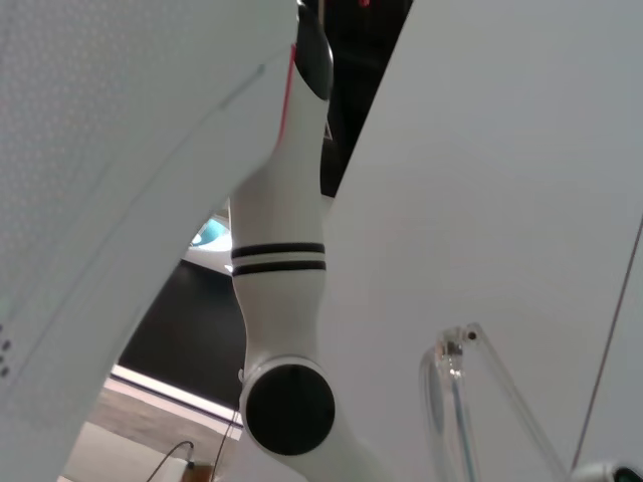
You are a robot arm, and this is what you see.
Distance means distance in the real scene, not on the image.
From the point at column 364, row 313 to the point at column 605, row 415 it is 31 cm.
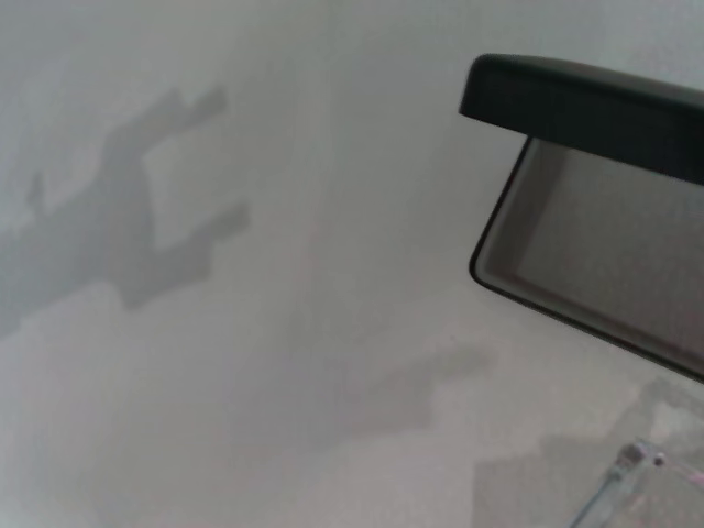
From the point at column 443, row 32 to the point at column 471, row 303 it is 12 cm.
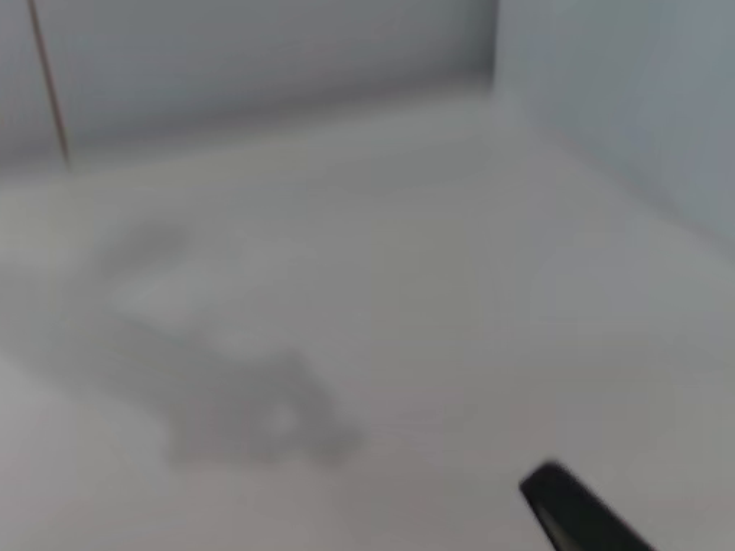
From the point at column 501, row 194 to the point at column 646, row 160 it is 11 cm.
